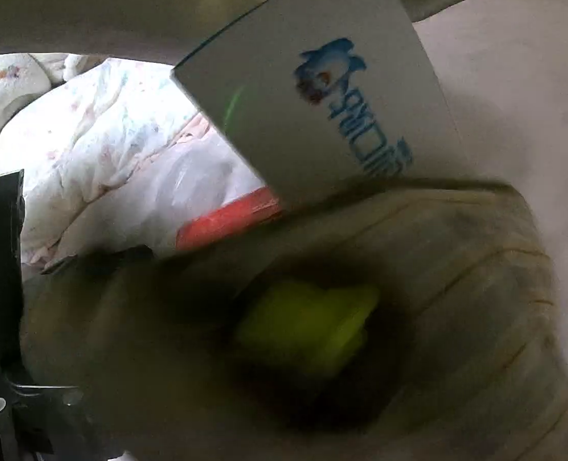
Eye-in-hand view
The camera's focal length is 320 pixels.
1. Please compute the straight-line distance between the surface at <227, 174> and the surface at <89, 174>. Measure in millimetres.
Approximately 248 millimetres.
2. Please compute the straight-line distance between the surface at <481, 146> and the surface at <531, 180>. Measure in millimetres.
Approximately 37 millimetres.
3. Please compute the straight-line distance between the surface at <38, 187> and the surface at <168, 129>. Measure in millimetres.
Approximately 219 millimetres.
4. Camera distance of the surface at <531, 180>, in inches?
Approximately 4.4 inches.
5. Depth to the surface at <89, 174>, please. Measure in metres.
Approximately 0.366 metres.
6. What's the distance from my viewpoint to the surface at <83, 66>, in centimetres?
Approximately 45.6 centimetres.
